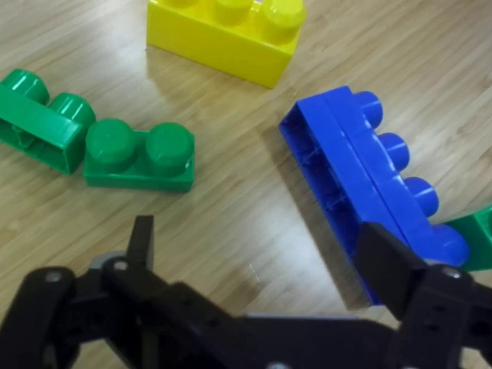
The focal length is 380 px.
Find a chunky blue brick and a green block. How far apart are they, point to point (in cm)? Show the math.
Chunky blue brick: at (351, 203), depth ≈ 20.5 cm
Green block: at (43, 129), depth ≈ 19.7 cm
Difference in the image plane ≈ 16.9 cm
Depth difference = 20.5 − 19.7 = 0.8 cm
Distance = √(difference in the image plane² + depth difference²) = √(16.9² + 0.8²) = 16.9 cm
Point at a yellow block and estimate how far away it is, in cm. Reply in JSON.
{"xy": [234, 35], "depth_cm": 22.7}
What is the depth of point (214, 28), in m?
0.228
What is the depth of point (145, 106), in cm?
24.3
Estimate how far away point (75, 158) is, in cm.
21.3
